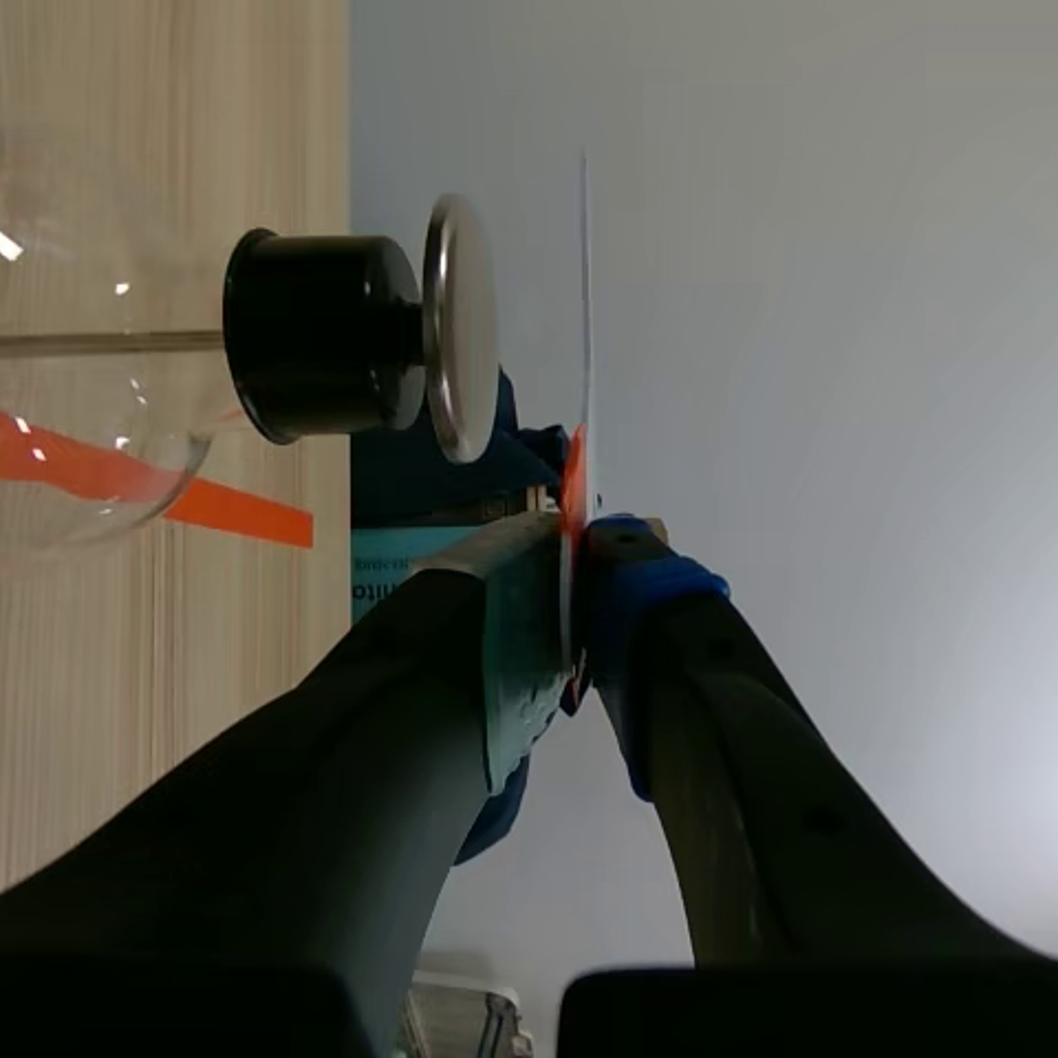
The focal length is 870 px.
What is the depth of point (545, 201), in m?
1.033
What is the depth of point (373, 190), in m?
1.015
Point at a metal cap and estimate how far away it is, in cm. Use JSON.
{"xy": [459, 296], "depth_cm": 15.6}
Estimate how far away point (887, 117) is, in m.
0.989
